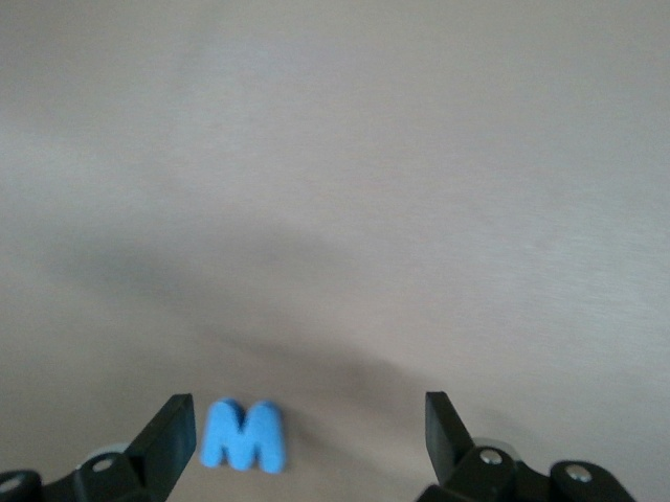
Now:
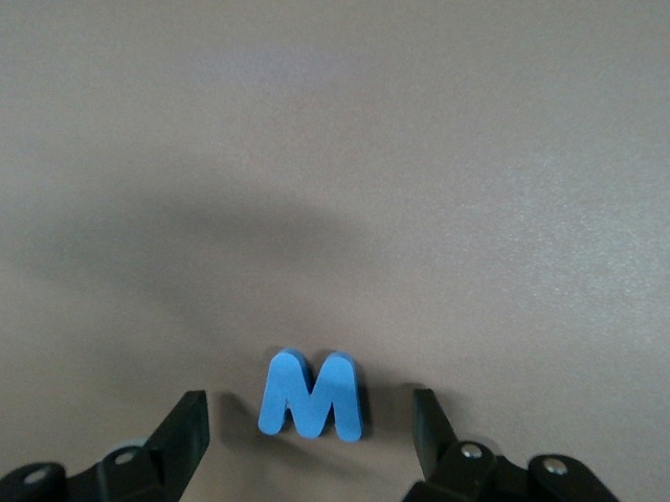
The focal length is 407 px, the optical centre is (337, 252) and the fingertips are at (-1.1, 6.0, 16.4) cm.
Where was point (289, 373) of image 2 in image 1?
[224, 419]
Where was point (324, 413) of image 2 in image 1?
[252, 451]
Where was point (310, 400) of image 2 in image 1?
[242, 440]
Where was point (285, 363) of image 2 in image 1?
[221, 410]
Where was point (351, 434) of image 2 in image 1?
[274, 467]
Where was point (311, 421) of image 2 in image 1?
[242, 457]
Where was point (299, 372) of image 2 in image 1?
[233, 418]
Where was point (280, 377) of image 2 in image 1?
[217, 421]
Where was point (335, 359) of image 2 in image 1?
[263, 408]
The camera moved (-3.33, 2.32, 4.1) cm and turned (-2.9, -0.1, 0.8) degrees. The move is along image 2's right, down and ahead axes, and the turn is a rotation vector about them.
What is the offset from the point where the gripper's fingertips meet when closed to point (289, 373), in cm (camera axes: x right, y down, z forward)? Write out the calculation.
In image 1: (224, 419)
Lens distortion: small
Without the rotation = (224, 419) rotated by (2.9, 0.1, -0.8) degrees = (229, 397)
Disparity in x = 229 - 289 = -60 px
Pixels from centre = 229 - 337 = -108 px
Depth = (focal length · move right - pixels from centre · move ahead) / disparity = (407 · (-3.33) - (-108) · 4.1) / (-60) = (-1355.31 - (-442.8)) / (-60) = -912.51 / (-60) = 15.2 cm
Right of the camera = (x - centre x) · depth / focal length = (289 - 337) · 15.2 / 407 = -1.8 cm
Down from the camera = (y - centre y) · depth / focal length = (373 - 252) · 15.2 / 407 = 4.5 cm
From the fingertips = (right, down, depth) - fingertips = (-1.8, 4.5, 15.2) - (-1.1, 6.0, 16.4) = (-0.7, -1.5, -1.2) cm
Is that point where the fingertips would close? maybe
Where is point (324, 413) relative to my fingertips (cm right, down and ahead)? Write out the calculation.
In image 1: (252, 451)
Lens distortion: small
Without the rotation = (252, 451) rotated by (2.9, 0.1, -0.8) degrees = (257, 427)
Disparity in x = 257 - 324 = -67 px
Pixels from centre = 257 - 337 = -80 px
Depth = (focal length · move right - pixels from centre · move ahead) / disparity = (407 · (-3.33) - (-80) · 4.1) / (-67) = (-1355.31 - (-328)) / (-67) = -1027.31 / (-67) = 15.3 cm
Right of the camera = (x - centre x) · depth / focal length = (324 - 337) · 15.3 / 407 = -0.5 cm
Down from the camera = (y - centre y) · depth / focal length = (413 - 252) · 15.3 / 407 = 6.1 cm
From the fingertips = (right, down, depth) - fingertips = (-0.5, 6.1, 15.3) - (-1.1, 6.0, 16.4) = (0.6, 0.1, -1.1) cm
Is that point where the fingertips would close? yes
